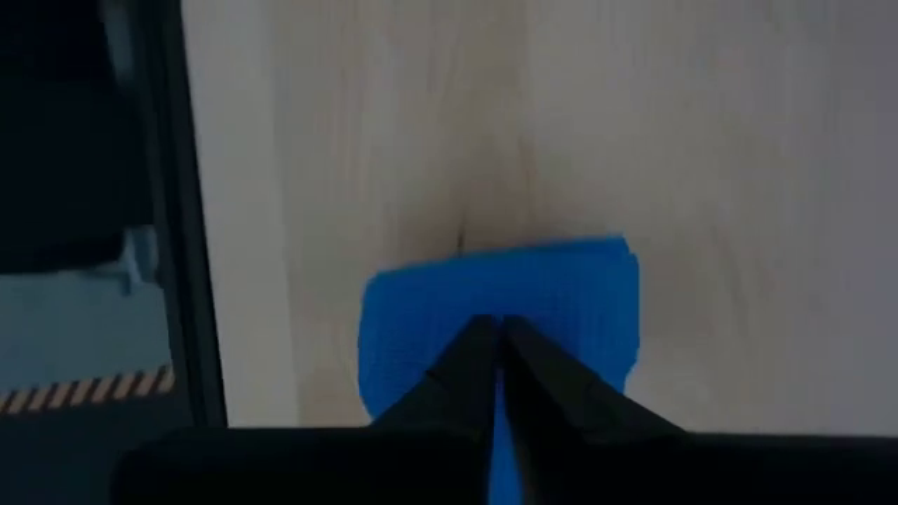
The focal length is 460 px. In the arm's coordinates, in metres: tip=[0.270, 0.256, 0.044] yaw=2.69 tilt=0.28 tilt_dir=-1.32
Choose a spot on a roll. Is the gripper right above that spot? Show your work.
Roll: at (421, 303)
Where the gripper would land: (509, 291)
Error right in the picture ≈ -0.019 m
Error up in the picture ≈ 0.005 m, after correcting for the viewing angle (in raw pixels, the point is below the landing spot)
Picture right, in the arm's axes = (cos(yaw), sin(yaw)) = (cos(2.69), sin(2.69)) = (-0.900, 0.436)
Picture up, in the arm's axes = (-sin(yaw), cos(yaw)) = (-0.436, -0.900)
Move = error right × picture right + error up × picture up = -0.019 × (-0.900, 0.436) + 0.005 × (-0.436, -0.900) = (0.015, -0.013) m
New position = tip + move = (0.270, 0.256) + (0.015, -0.013) = (0.285, 0.243) m
Distance to move = √(0.015² + (-0.013)²) = 0.01985 m
Lined up (within 0.02 m)? 0.01985 < 0.02, so yes
